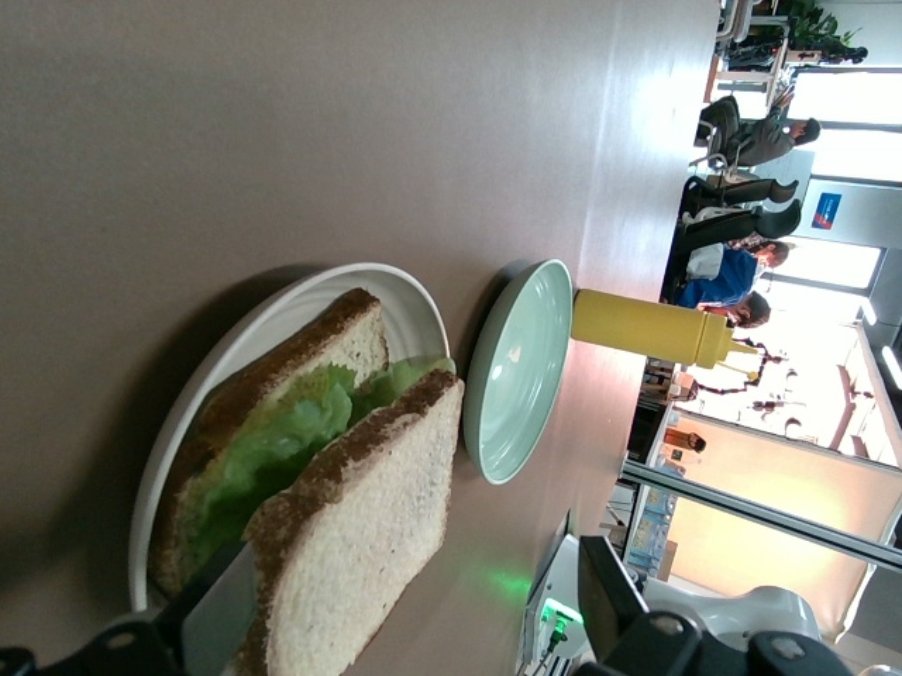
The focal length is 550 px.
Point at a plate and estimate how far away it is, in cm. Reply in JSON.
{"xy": [515, 372], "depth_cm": 51.4}
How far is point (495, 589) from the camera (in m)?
0.65
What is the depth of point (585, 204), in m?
0.60
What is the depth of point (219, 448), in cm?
19.1
